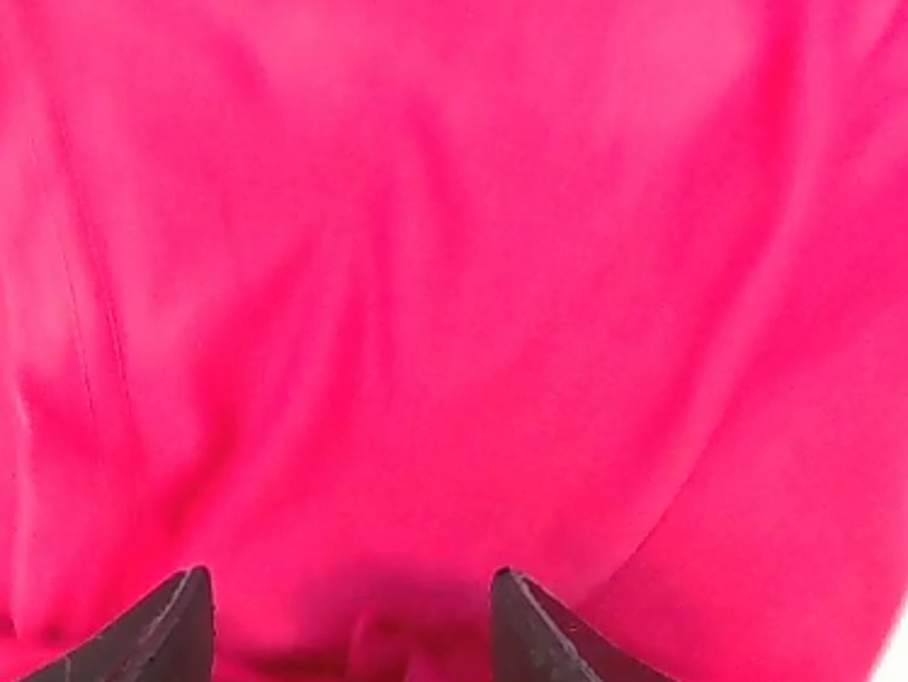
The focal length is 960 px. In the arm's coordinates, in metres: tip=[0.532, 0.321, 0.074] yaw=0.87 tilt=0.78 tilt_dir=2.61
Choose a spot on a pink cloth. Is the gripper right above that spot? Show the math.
Pink cloth: pixel (367, 243)
Spot straight below the gripper: (378, 554)
Gap right in the image ≈ -0.003 m
Gap up in the image ≈ 0.059 m
Image right, in the arm's axes = (cos(yaw), sin(yaw)) = (cos(0.87), sin(0.87)) = (0.645, 0.764)
Image up, in the arm's axes = (-sin(yaw), cos(yaw)) = (-0.764, 0.645)
Move = gap right * image right + gap up * image up = -0.003 * (0.645, 0.764) + 0.059 * (-0.764, 0.645) = (-0.047, 0.036) m
Goal = tip + move = (0.532, 0.321) + (-0.047, 0.036) = (0.485, 0.357) m
Length of the move = sqrt((-0.047)^2 + 0.036^2) = 0.059 m
Lined up (within 0.02 m)? 0.059 >= 0.02, so no
